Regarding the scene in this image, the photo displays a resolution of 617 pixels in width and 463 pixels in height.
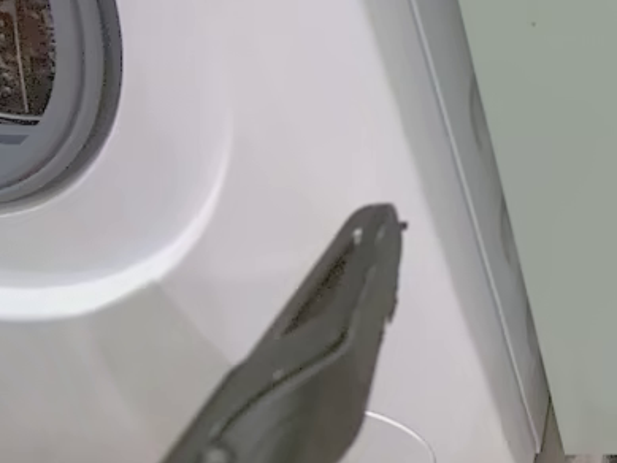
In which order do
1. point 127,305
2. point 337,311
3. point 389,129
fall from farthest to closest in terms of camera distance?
point 127,305 > point 389,129 > point 337,311

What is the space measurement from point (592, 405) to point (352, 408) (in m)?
0.453

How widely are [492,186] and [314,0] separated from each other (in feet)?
0.485

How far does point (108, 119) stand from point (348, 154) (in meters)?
0.152

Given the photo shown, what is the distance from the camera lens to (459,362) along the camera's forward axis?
19.71 inches

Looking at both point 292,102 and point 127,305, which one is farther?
point 127,305

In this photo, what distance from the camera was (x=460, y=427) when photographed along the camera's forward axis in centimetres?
55.0

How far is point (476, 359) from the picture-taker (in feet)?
1.622

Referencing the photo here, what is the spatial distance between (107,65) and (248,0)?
0.120 m

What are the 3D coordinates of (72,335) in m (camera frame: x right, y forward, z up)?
(-0.152, 0.614, -0.067)

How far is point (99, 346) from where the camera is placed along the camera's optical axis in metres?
0.612

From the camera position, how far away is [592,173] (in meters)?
0.371

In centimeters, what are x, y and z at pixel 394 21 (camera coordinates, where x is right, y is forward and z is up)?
(3.7, 35.5, 9.5)

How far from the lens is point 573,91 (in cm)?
34.2

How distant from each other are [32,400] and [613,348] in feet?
1.482

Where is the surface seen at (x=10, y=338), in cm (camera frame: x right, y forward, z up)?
(-19.8, 64.0, -7.0)

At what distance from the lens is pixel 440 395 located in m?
0.532

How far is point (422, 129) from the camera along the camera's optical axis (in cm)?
39.2

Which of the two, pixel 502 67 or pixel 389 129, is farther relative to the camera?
pixel 389 129

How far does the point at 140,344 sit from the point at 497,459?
0.257m

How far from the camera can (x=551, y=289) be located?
0.436m

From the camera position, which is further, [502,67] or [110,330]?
[110,330]

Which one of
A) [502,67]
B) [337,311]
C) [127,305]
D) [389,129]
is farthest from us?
[127,305]
